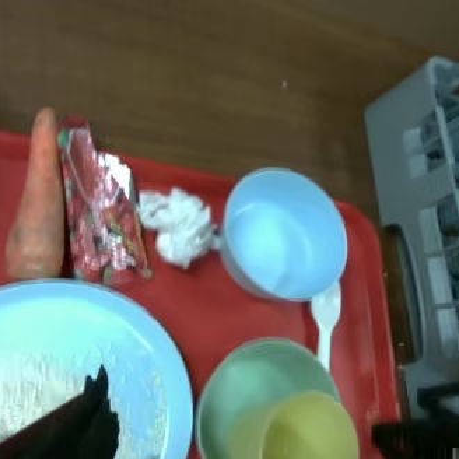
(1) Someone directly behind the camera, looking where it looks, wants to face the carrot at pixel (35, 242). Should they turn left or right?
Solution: left
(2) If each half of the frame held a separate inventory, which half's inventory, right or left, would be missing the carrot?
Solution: right
